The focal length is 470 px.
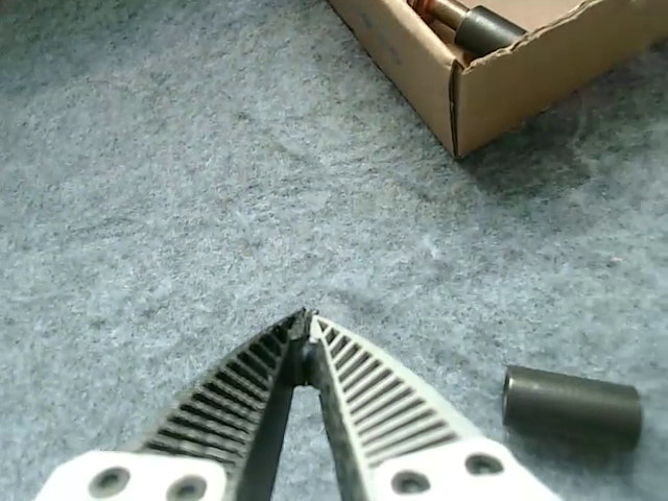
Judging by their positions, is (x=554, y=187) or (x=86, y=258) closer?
(x=554, y=187)

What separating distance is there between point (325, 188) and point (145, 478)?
5.52 inches

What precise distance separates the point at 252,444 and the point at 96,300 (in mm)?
151

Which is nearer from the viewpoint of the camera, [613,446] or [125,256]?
[613,446]

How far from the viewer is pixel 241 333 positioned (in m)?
0.18

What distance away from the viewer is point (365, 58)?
0.22 metres

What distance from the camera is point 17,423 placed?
7.62 inches

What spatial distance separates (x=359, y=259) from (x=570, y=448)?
91mm

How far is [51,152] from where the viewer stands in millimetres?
250

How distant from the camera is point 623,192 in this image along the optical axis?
0.16 meters

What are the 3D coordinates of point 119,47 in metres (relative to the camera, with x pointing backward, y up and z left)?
(-0.268, 0.115, 0.122)

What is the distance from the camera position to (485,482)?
7.1 cm

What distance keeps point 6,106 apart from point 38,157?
0.05 m

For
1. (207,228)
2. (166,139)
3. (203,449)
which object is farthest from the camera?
(166,139)

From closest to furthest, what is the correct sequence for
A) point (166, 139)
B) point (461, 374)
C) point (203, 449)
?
1. point (203, 449)
2. point (461, 374)
3. point (166, 139)

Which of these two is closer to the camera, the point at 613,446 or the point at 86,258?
the point at 613,446

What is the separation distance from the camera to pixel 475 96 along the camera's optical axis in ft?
0.50

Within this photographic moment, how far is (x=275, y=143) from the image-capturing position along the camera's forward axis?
21.2cm

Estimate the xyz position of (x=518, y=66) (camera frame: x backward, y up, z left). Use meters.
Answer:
(-0.147, 0.057, -0.057)

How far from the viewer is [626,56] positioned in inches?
7.04

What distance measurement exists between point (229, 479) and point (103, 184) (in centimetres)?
19.7

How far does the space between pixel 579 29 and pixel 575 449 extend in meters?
0.13

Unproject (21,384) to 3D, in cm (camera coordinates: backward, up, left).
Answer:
(-20.0, -5.7, 13.3)
